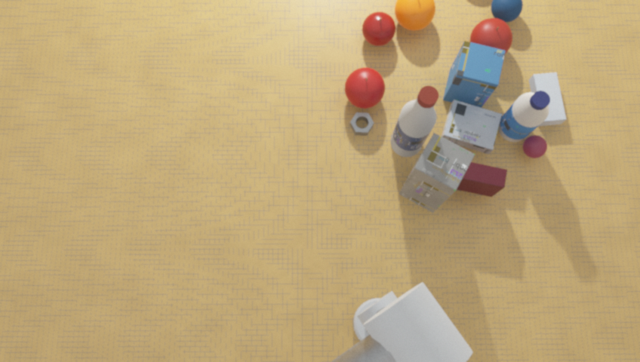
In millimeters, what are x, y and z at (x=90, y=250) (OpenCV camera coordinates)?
(-415, 125, 1044)

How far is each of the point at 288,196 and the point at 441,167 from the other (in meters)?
0.308

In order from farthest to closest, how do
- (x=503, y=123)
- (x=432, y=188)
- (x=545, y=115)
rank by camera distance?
(x=503, y=123) → (x=545, y=115) → (x=432, y=188)

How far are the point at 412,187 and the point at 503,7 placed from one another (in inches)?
16.18

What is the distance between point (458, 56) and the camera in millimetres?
1044

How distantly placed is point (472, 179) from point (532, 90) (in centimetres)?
25.3

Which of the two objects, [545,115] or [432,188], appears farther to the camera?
[545,115]

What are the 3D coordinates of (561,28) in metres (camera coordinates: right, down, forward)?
(0.480, -0.304, 1.151)

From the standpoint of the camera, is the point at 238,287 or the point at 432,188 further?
the point at 238,287

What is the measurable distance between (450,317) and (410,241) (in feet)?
0.492

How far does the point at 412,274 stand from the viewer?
1.034m

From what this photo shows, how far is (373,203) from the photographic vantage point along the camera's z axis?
1.065m

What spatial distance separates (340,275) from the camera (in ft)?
3.390

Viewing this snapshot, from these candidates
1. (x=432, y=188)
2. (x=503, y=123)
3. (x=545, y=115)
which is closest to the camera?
(x=432, y=188)

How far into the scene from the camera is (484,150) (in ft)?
3.525

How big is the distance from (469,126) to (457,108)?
0.040 metres

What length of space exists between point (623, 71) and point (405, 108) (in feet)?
1.629

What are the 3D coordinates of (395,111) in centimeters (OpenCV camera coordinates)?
(14.4, -13.2, 110.8)

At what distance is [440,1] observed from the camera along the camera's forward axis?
1.165m

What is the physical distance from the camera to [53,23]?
1.152 metres

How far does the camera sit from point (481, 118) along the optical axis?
1075 millimetres

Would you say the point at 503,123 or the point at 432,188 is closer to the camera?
the point at 432,188

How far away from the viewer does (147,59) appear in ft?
3.719
